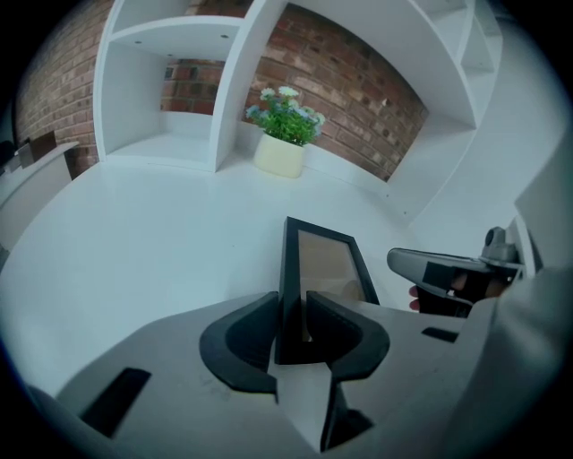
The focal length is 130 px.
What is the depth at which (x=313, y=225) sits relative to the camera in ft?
0.607

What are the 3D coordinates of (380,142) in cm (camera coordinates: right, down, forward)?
(41.6, -39.1, 48.2)

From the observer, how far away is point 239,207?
0.175m

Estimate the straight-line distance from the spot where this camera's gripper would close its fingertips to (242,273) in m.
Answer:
0.052

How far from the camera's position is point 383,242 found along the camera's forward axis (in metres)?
0.262

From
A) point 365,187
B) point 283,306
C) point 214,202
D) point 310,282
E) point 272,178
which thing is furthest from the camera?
point 365,187

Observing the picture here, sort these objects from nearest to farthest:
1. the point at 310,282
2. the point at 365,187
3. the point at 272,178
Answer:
the point at 310,282
the point at 272,178
the point at 365,187

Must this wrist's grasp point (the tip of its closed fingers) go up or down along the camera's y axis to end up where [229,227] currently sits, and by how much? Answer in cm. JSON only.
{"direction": "up", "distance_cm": 5.5}

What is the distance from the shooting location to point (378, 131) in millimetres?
446

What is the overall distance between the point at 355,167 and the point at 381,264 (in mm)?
433

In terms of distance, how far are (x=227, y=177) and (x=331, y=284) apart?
0.228 m

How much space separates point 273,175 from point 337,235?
19.2 centimetres

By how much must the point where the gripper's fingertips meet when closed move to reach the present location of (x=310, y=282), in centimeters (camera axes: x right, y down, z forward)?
(1.4, 0.3, 2.4)

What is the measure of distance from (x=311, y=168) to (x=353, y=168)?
0.186 meters

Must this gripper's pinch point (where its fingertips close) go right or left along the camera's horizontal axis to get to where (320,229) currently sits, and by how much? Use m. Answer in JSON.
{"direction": "right", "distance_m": 0.035}

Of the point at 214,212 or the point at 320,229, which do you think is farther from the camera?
the point at 320,229

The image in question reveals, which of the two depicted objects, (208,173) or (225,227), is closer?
(225,227)

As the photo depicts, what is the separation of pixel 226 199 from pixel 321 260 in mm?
150

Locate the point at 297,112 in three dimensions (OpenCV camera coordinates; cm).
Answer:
(1.6, -21.6, 20.7)

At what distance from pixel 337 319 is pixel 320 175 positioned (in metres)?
0.432

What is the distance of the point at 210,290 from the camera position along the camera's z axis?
9.5 centimetres

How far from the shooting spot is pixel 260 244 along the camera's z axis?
0.147m

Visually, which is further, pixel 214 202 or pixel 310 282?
pixel 214 202

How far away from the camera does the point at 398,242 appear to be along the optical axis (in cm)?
30.0

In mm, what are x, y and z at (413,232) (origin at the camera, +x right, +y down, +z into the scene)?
(501, 18, 433)

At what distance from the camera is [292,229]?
0.541 feet

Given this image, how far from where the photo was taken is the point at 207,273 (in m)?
0.102
